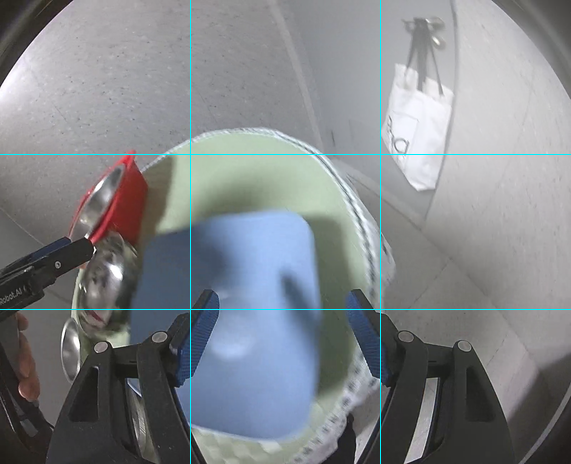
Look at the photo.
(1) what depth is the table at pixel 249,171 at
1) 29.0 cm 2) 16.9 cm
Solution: 1) 29.0 cm
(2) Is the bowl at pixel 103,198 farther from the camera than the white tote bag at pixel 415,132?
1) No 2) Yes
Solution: 1) No
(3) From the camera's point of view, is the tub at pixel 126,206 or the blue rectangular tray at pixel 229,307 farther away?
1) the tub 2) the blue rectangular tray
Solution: 1) the tub
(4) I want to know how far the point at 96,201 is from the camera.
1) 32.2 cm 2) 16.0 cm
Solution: 1) 32.2 cm
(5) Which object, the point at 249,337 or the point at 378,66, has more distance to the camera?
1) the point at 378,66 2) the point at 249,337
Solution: 1) the point at 378,66
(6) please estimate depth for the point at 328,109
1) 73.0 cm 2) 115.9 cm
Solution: 2) 115.9 cm
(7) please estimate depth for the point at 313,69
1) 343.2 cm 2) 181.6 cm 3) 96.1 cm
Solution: 3) 96.1 cm
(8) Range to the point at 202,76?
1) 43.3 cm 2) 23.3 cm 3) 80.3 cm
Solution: 3) 80.3 cm
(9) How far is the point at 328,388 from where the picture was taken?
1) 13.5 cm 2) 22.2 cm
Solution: 1) 13.5 cm
